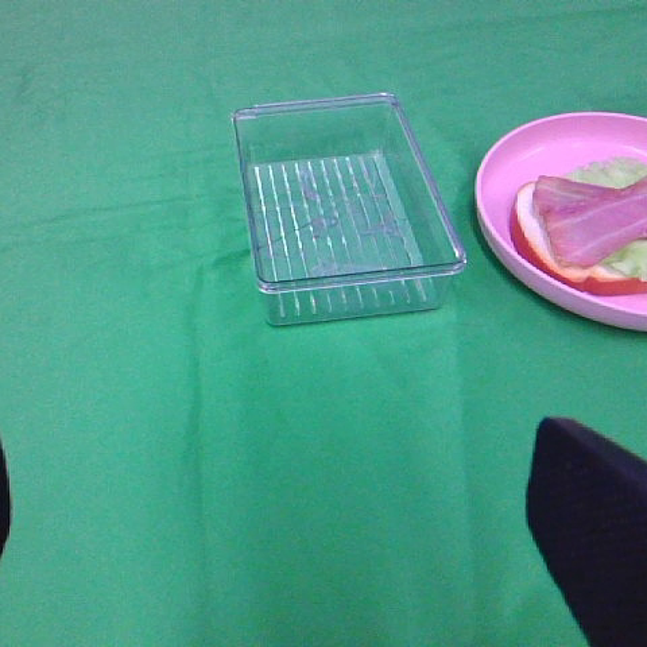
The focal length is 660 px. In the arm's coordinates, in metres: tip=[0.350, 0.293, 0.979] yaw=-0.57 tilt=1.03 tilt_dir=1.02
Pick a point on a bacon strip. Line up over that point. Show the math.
Bacon strip: pixel (591, 221)
Where the gripper would land: below the image
Error right in the image: about 0.221 m
Error up in the image: about 0.275 m
Image right, in the arm's axes = (cos(yaw), sin(yaw)) = (cos(-0.57), sin(-0.57)) = (0.842, -0.540)
Image up, in the arm's axes = (-sin(yaw), cos(yaw)) = (0.540, 0.842)
Move = error right * image right + error up * image up = 0.221 * (0.842, -0.540) + 0.275 * (0.540, 0.842) = (0.335, 0.112) m
New position = tip + move = (0.350, 0.293) + (0.335, 0.112) = (0.685, 0.405) m
Length of the move = sqrt(0.335^2 + 0.112^2) = 0.353 m
Already lined up (within 0.02 m)? 0.353 >= 0.02, so no
